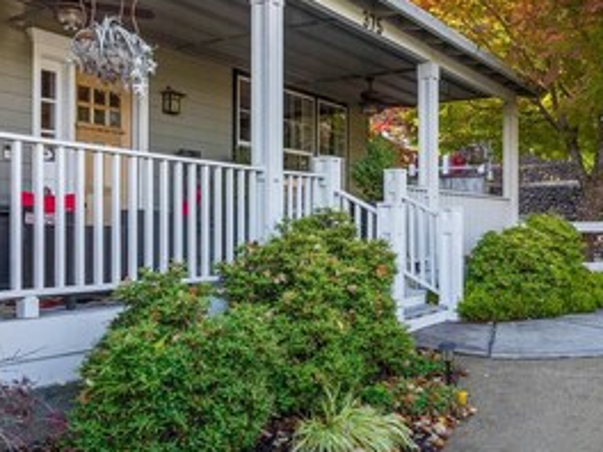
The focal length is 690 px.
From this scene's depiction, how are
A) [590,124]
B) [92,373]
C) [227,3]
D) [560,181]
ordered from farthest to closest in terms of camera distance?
[560,181]
[590,124]
[227,3]
[92,373]

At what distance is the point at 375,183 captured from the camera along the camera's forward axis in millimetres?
9673

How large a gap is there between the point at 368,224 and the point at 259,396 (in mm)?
3257

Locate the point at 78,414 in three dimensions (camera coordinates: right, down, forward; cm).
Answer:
(-112, 94, 345)

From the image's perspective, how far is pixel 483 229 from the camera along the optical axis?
9461mm

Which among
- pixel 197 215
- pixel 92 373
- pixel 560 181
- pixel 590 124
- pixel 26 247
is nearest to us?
pixel 92 373

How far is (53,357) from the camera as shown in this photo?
4.00 m

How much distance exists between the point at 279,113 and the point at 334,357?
225cm

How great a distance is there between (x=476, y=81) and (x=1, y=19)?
19.7 ft

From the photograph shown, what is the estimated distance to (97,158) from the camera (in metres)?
4.29

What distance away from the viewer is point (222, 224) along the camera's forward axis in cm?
538

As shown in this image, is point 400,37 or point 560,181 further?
point 560,181

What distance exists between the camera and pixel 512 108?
10413mm

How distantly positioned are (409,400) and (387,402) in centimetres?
20

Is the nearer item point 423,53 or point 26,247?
point 26,247

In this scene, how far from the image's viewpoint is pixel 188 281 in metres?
4.96

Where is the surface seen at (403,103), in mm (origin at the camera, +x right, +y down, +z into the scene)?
(1725, -2092, 11946)

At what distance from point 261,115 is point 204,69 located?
355 cm

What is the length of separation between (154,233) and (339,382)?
1716 mm

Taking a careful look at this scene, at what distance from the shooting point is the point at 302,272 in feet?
15.1

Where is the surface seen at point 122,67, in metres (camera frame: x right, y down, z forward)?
(-1.15, -1.02, 4.42)

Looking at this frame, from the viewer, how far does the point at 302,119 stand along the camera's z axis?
10.5 meters

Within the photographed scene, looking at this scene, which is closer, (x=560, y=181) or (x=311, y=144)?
(x=311, y=144)
